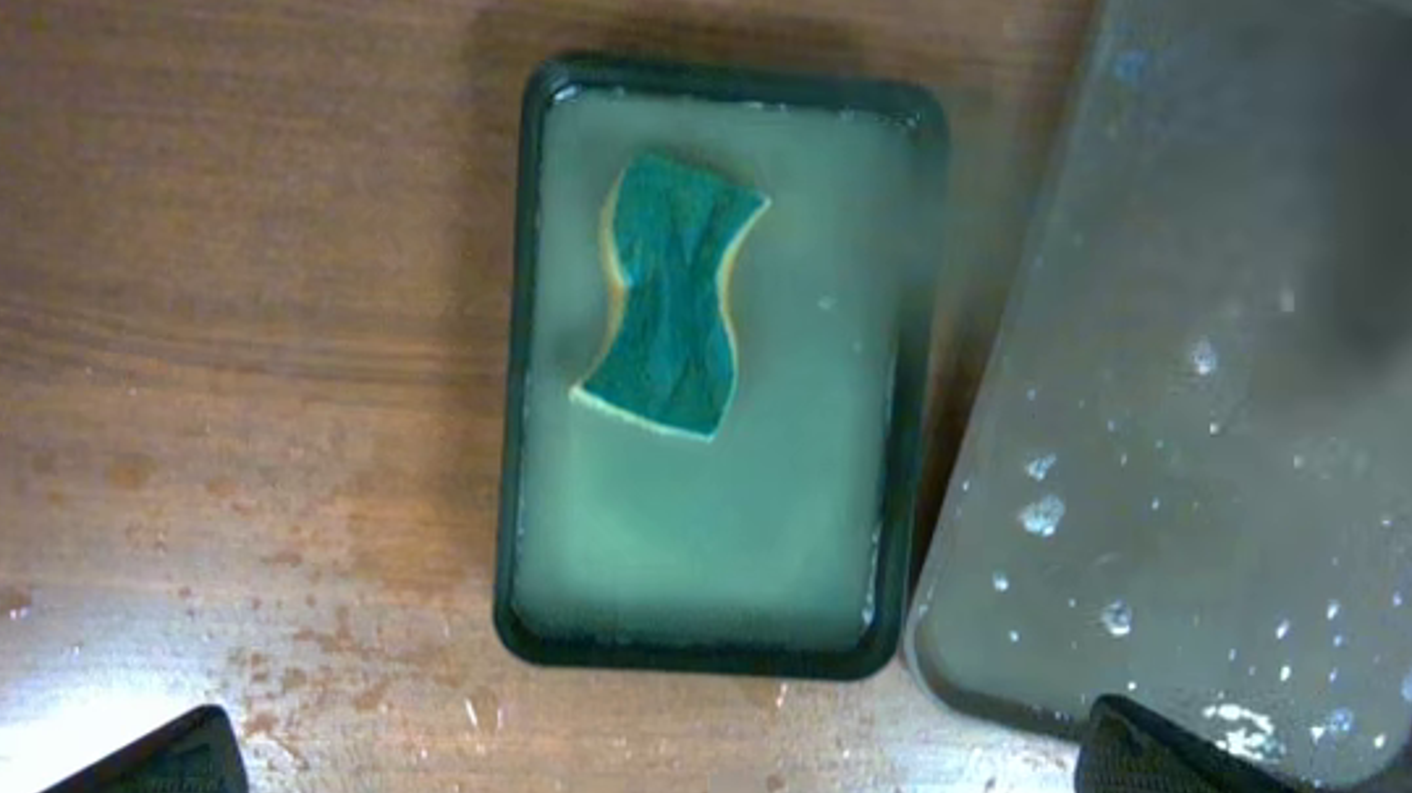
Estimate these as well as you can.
1. Sanity check: how long is the green basin really?
Around 28.6 cm, longest side.
2. To pick up the green basin, how wide is it across?
It's about 20.0 cm across.
3. If I'm looking through this camera, how far away is the tray?
About 42.9 cm.
